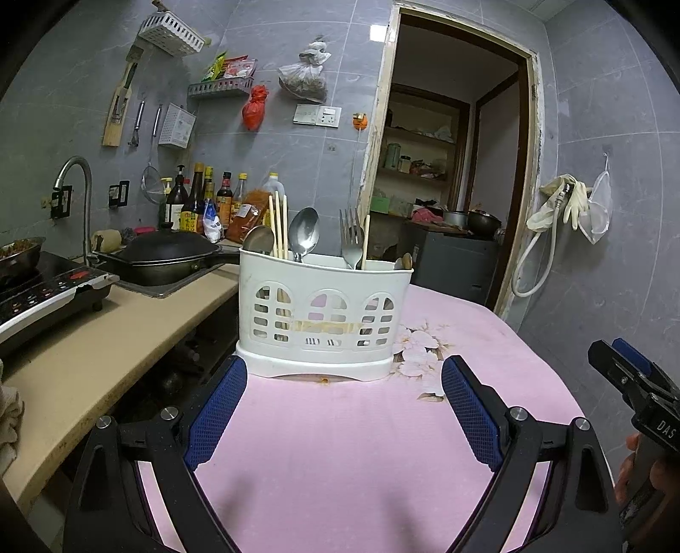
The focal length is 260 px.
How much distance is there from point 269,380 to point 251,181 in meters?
0.872

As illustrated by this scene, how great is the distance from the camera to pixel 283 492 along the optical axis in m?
0.137

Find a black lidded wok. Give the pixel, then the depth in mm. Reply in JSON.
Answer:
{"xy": [165, 254], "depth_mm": 479}

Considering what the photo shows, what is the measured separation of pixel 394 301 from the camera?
0.271m

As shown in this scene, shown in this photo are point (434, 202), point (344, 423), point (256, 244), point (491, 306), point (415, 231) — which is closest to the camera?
point (344, 423)

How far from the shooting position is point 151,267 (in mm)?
445

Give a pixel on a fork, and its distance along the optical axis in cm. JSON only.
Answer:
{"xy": [351, 238], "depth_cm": 30.7}

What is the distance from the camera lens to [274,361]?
0.259m

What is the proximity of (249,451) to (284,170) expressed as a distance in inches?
36.79

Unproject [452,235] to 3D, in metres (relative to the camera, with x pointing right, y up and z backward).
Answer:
(0.602, 0.281, -1.305)

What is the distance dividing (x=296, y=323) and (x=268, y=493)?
15.8 centimetres

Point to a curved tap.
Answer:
(87, 206)

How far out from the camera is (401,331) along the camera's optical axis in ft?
1.341

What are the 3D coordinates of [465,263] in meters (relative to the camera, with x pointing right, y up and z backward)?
(0.692, 0.131, -1.334)

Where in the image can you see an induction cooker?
(46, 294)

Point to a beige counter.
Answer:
(85, 353)

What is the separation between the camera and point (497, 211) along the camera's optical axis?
1.373 m

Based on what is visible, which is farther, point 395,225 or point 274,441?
point 395,225

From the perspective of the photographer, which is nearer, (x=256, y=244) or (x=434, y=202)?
(x=256, y=244)

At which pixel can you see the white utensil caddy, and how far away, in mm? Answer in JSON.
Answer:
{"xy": [323, 314], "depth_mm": 250}

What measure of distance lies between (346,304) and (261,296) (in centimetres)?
8.2

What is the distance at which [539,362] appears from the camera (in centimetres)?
35.4

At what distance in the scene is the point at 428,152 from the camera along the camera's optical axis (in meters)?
2.017
